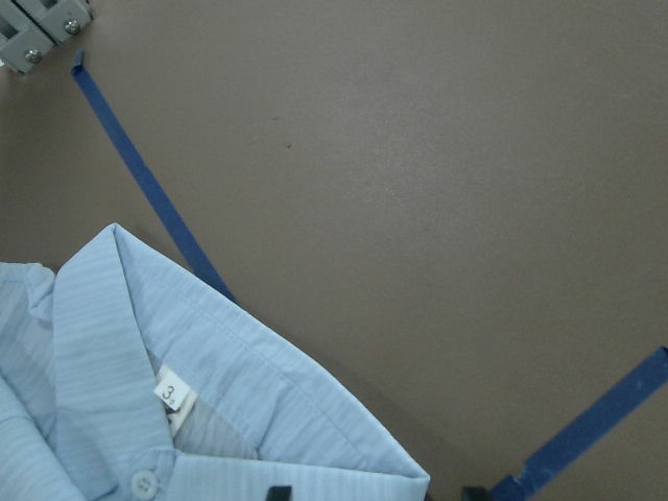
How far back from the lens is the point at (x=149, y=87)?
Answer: 30.5 centimetres, roughly.
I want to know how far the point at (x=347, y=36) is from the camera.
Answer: I'd say 28.0 centimetres.
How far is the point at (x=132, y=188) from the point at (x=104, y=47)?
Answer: Roughly 12.1 centimetres.
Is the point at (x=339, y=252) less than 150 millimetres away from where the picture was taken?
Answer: No
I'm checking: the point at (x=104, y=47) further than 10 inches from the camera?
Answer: Yes
